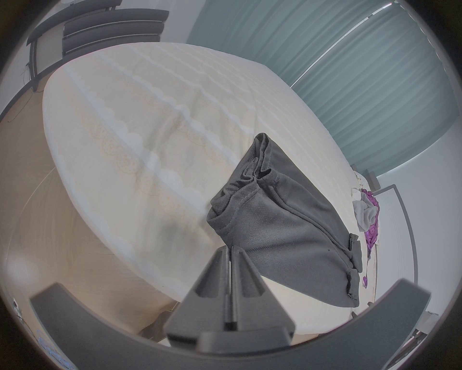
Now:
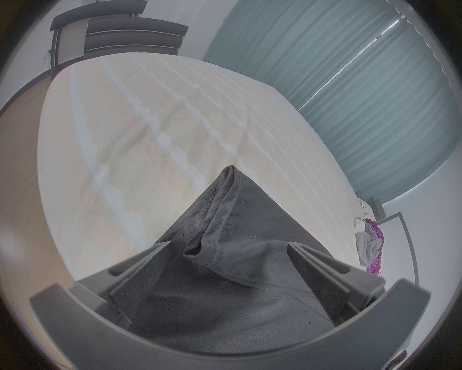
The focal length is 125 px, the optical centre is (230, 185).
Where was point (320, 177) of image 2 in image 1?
[318, 151]
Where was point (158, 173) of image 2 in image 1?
[202, 154]
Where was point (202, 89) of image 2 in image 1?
[209, 75]
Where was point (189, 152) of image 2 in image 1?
[220, 135]
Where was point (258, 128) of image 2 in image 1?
[263, 109]
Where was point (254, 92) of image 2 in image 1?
[251, 74]
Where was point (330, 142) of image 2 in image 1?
[324, 118]
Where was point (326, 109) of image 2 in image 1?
[318, 84]
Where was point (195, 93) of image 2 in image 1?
[204, 80]
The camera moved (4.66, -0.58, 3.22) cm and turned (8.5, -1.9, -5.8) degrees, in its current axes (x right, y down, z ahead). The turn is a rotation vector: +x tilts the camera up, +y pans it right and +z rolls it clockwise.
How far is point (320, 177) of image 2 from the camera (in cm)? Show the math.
In image 1: (318, 151)
Lens distortion: too large to triangulate
Estimated depth ≈ 37.3 cm
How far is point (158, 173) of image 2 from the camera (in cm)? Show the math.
In image 1: (202, 154)
Lens distortion: too large to triangulate
Estimated depth ≈ 11.4 cm
